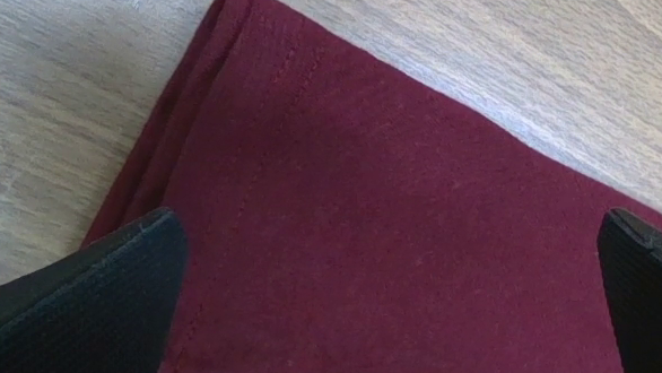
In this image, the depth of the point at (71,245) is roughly 19.0cm.
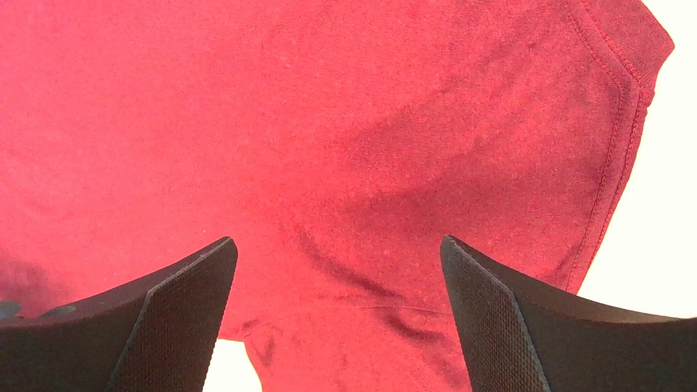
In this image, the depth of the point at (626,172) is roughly 18.1cm.
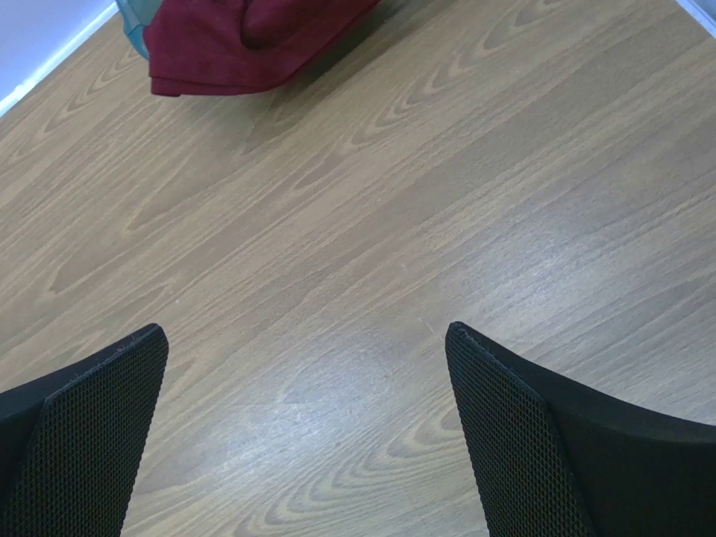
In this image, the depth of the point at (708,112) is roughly 31.2cm.
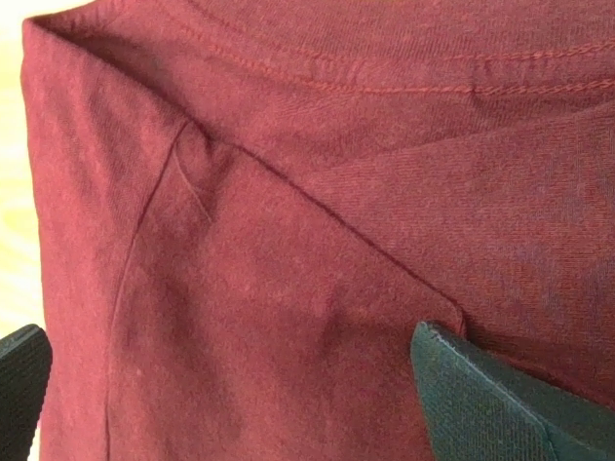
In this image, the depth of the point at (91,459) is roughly 22.7cm.
